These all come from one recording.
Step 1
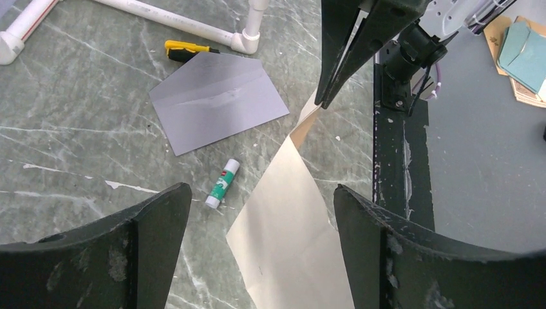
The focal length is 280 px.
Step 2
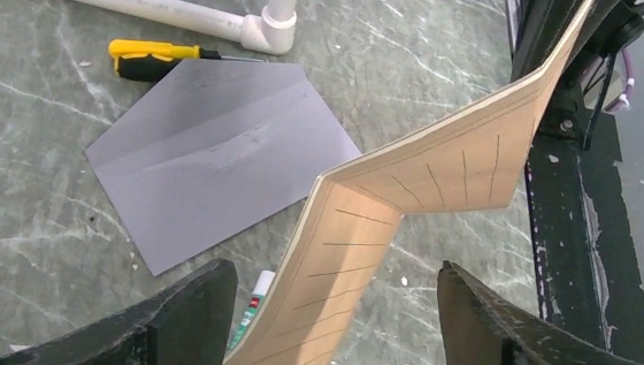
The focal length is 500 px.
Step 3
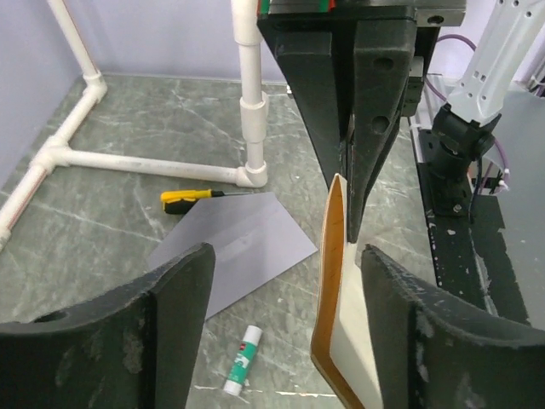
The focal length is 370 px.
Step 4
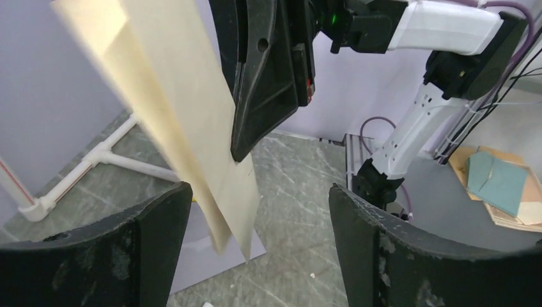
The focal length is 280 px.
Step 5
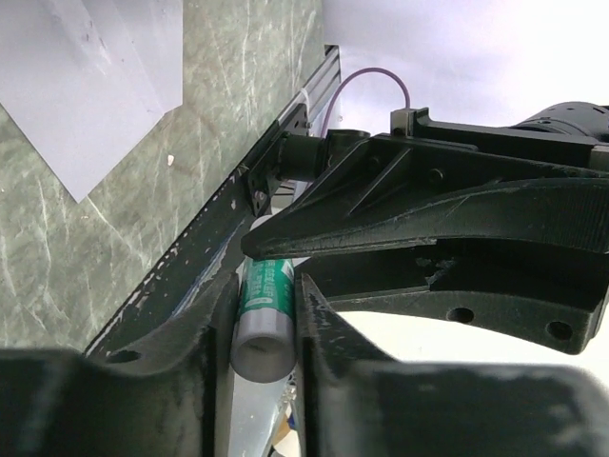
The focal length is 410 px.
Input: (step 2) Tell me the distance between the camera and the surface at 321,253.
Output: 15.1 cm
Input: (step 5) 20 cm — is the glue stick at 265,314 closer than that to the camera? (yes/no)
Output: Yes
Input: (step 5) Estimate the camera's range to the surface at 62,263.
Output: 28.1 cm
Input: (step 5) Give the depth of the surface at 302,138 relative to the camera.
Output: 56.2 cm
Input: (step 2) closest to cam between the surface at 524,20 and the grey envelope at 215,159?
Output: The surface at 524,20
